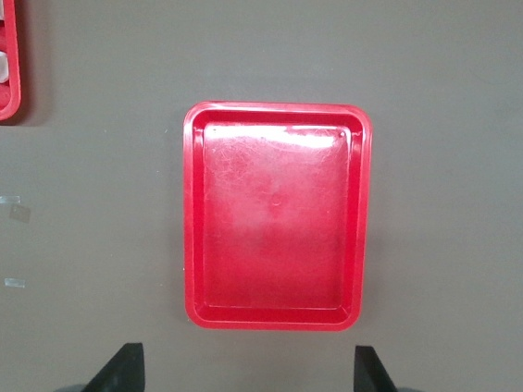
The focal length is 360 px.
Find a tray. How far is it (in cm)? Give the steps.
Position in the image: (277, 171)
Opposite edges: (273, 328), (278, 103)
Size in the image = sqrt((278 - 273)**2 + (328 - 103)**2) = 225 px
True size ~ 32.8 cm
Distance = focal length * true size / size in the image = 360 * 32.8 / 225 = 52.5 cm
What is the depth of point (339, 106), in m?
0.50
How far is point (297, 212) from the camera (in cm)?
54.5
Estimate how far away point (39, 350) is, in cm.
57.5
